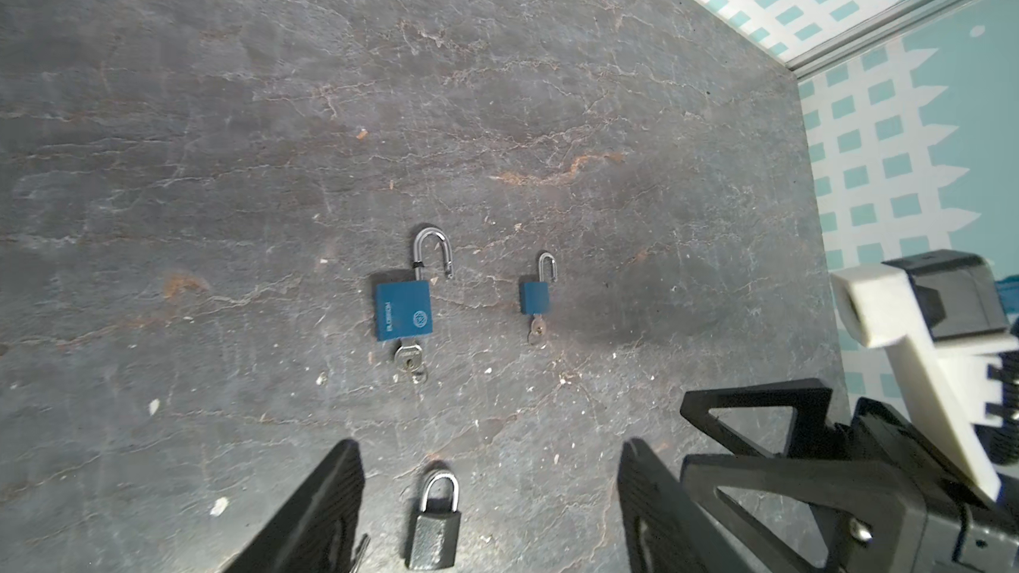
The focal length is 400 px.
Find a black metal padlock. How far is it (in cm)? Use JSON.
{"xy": [439, 525], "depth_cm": 25.1}
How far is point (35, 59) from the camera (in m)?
0.209
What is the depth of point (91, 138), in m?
0.213
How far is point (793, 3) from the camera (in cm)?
62.4
